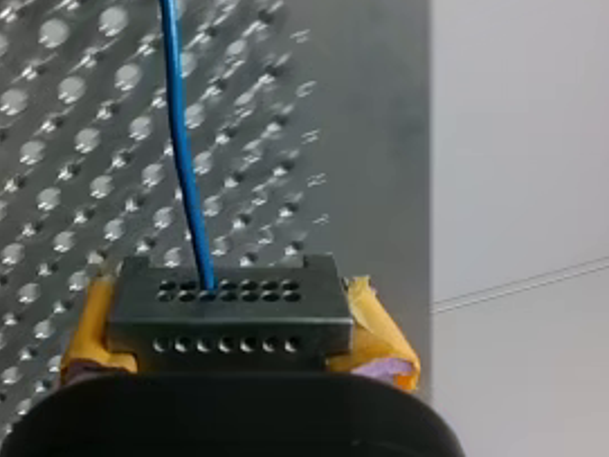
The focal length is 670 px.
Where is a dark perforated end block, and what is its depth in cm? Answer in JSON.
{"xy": [270, 323], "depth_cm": 11.1}
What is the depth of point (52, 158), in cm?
24.6
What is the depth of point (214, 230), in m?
0.28
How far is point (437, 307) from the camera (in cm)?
125.8
